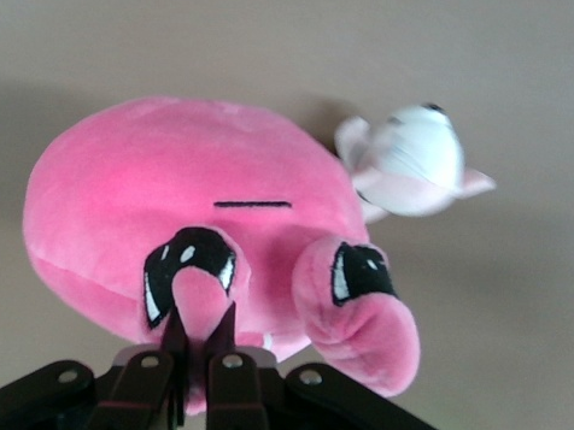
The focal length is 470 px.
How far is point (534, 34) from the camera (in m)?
0.599
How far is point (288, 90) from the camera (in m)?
0.562
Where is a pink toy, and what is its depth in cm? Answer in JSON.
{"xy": [194, 205], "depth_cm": 18.8}
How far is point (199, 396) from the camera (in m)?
0.134
